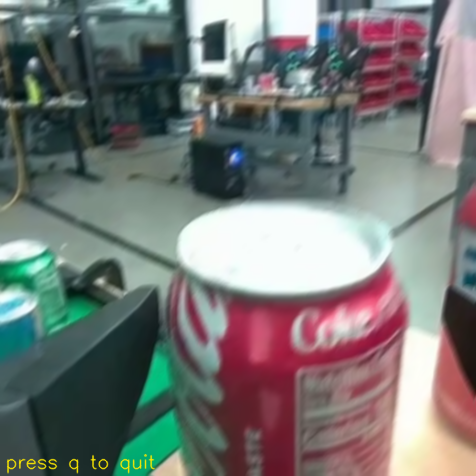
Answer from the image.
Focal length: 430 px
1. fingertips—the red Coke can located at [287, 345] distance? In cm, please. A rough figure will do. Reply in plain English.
Distance from the fingertips to the red Coke can located at [287, 345]: 2 centimetres.
